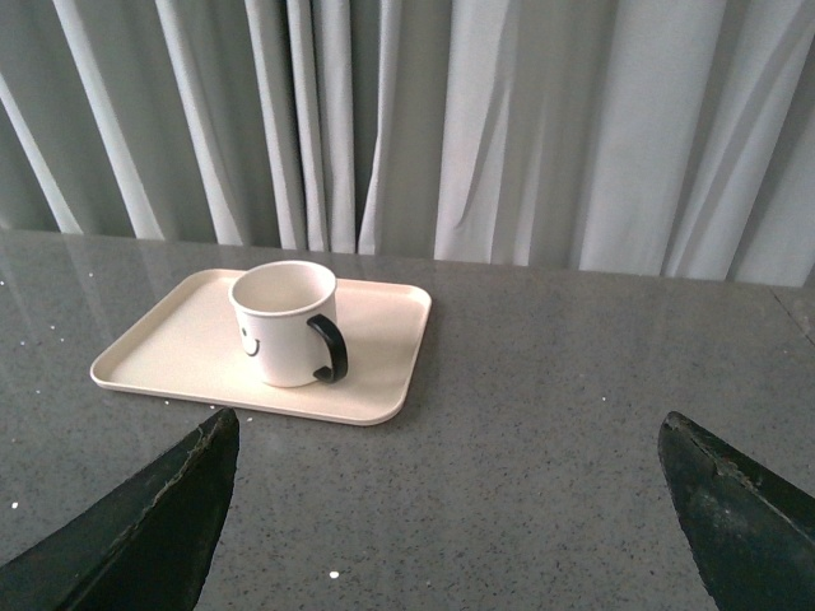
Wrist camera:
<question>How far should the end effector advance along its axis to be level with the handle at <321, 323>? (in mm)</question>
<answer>Along where the gripper points, the separation between its tips and the handle at <321, 323> is 287 mm.</answer>
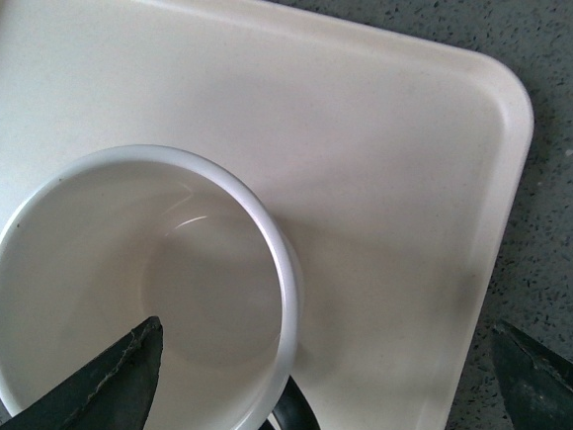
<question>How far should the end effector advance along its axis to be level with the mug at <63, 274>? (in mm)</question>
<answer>Along where the gripper points, the separation between its tips and the mug at <63, 274> is 39 mm.</answer>
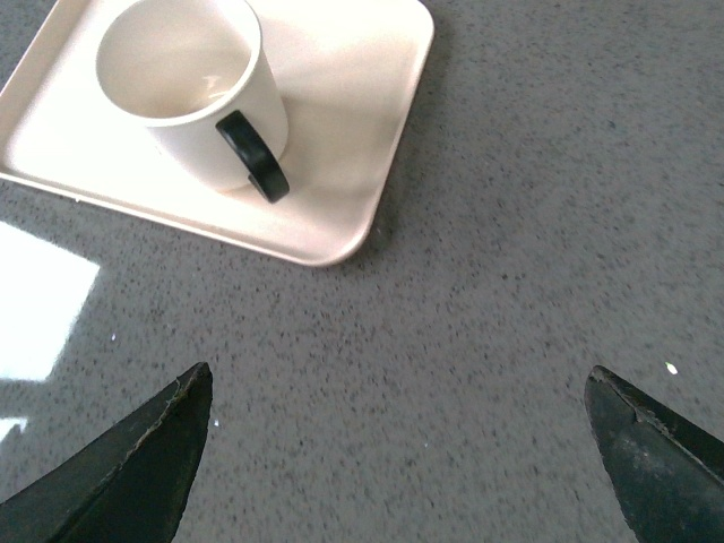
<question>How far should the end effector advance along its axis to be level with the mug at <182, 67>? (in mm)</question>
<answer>Along where the gripper points, the separation between its tips and the mug at <182, 67> is 242 mm.</answer>
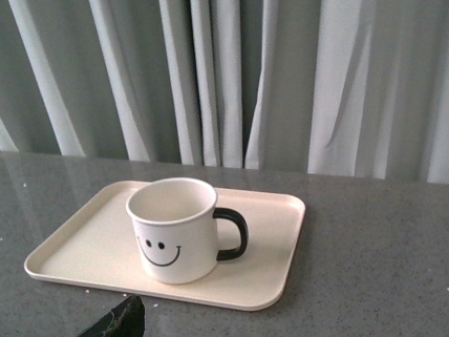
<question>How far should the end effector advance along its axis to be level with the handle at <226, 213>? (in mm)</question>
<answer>Along where the gripper points, the separation between its tips and the handle at <226, 213> is 309 mm.</answer>
